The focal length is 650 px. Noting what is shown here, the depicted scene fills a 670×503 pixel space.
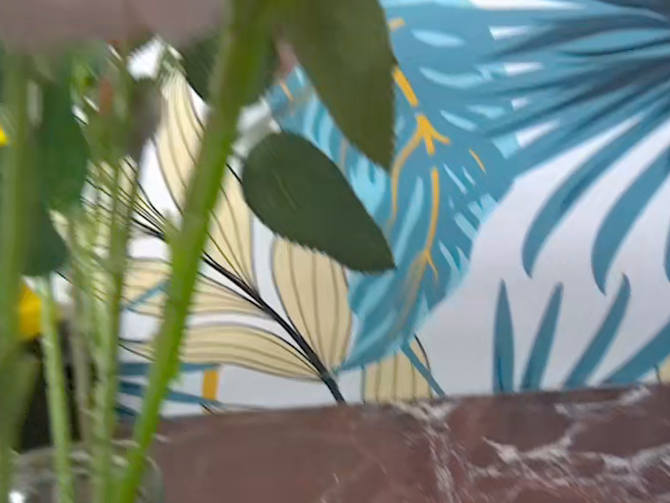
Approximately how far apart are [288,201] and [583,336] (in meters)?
0.531

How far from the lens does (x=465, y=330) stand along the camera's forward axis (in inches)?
25.94

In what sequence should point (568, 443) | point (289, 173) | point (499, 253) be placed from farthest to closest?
1. point (499, 253)
2. point (568, 443)
3. point (289, 173)

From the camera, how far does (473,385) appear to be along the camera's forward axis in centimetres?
67.2

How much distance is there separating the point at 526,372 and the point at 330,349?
0.683 feet

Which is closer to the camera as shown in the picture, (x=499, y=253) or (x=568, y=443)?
(x=568, y=443)

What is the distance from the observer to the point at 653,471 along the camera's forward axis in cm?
47.4

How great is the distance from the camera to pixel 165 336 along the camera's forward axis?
0.459ft

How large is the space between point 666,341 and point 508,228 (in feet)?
0.606

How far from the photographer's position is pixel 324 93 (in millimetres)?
153

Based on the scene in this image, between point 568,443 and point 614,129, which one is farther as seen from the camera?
point 614,129

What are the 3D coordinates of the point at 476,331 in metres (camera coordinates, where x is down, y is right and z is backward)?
(0.078, 0.146, -0.657)

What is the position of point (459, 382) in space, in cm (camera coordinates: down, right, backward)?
(13.1, 13.3, -67.4)

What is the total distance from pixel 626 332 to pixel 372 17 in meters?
0.563

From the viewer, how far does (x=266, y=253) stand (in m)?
0.688

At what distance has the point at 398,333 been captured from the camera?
2.219 feet

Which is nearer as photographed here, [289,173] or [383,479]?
[289,173]

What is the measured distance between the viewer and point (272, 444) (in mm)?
620

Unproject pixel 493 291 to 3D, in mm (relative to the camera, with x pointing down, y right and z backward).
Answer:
(40, 159, -643)

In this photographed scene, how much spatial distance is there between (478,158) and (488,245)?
0.262 ft

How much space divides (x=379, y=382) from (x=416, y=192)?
197mm

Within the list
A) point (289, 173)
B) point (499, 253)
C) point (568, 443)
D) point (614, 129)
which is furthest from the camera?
point (499, 253)

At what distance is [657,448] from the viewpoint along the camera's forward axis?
49.9 centimetres
